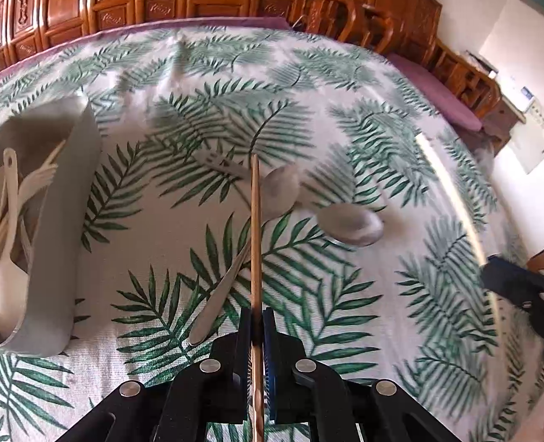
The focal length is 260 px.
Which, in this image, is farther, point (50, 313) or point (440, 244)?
point (440, 244)

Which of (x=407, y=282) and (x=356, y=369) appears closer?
(x=356, y=369)

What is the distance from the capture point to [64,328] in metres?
0.108

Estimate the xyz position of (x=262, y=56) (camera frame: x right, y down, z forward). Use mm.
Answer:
(-11, -265, 354)

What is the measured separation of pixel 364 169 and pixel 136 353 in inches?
9.78

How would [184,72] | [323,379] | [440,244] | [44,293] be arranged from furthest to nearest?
1. [184,72]
2. [440,244]
3. [44,293]
4. [323,379]

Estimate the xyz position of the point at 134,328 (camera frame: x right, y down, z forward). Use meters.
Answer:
(-0.082, 0.063, 0.129)

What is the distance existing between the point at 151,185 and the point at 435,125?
0.452 m

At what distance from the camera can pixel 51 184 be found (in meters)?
0.109

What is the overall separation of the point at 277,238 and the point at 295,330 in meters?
0.065

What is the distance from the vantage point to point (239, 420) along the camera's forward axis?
0.060 m

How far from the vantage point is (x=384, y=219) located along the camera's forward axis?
21.6 cm

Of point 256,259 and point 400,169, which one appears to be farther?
point 400,169

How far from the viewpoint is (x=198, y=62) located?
0.313 m

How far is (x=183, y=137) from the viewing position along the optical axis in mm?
220

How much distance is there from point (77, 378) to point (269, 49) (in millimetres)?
496

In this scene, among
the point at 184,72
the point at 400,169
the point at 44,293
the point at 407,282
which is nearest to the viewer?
the point at 44,293

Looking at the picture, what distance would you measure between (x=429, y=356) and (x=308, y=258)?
127 millimetres

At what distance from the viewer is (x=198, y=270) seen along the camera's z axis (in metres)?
0.158

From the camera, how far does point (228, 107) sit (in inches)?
10.06

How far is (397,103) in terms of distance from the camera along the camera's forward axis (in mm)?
368

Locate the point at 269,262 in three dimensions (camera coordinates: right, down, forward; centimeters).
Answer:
(-0.2, 2.8, 17.1)

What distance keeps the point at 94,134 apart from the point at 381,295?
26.8 cm
